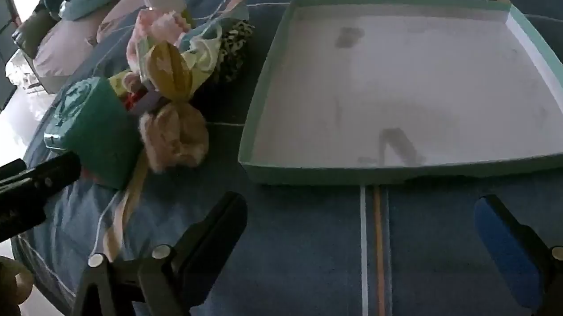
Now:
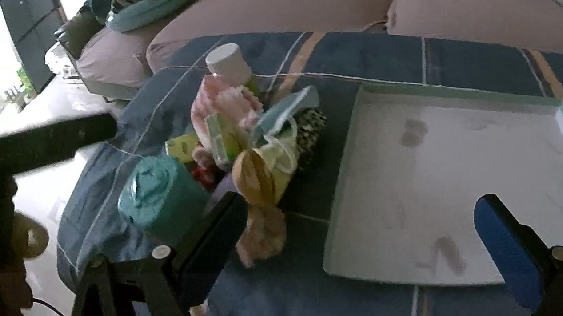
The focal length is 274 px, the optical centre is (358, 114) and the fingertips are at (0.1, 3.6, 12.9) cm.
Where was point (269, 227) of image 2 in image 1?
[188, 132]
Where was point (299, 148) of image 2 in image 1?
[223, 51]
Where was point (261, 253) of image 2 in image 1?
[173, 156]
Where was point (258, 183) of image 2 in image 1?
[172, 70]
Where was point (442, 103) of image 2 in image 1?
[379, 11]
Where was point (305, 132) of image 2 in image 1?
[230, 36]
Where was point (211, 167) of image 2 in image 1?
[139, 92]
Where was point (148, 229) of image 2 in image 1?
[64, 143]
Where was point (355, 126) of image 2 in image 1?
[284, 32]
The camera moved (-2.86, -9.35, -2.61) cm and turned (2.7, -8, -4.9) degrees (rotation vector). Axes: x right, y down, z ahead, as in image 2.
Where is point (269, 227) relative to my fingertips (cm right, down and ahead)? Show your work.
Match in image 1: (188, 132)
Lens distortion: too large to triangulate
Estimated depth ≈ 23.0 cm
Right of the camera ≈ -8.2 cm
Down from the camera ≈ 10.5 cm
Offset = (right, down, depth) − fingertips = (-8.2, 10.5, 23.0) − (0.1, 3.6, 12.9) = (-8.3, 6.9, 10.1) cm
If I closed now, would that point be between the fingertips? no
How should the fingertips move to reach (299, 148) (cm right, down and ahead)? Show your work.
Match in image 1: (223, 51)
Lens distortion: too large to triangulate
Estimated depth ≈ 27.8 cm
Right of the camera = (x − centre x) × depth / focal length = (299 − 358) × 27.8 / 274 = -6.0 cm
Down from the camera = (y − centre y) × depth / focal length = (148 − 114) × 27.8 / 274 = 3.4 cm
Offset = (right, down, depth) − fingertips = (-6.0, 3.4, 27.8) − (0.1, 3.6, 12.9) = (-6.1, -0.2, 14.9) cm
If I closed now, would that point be between the fingertips? no
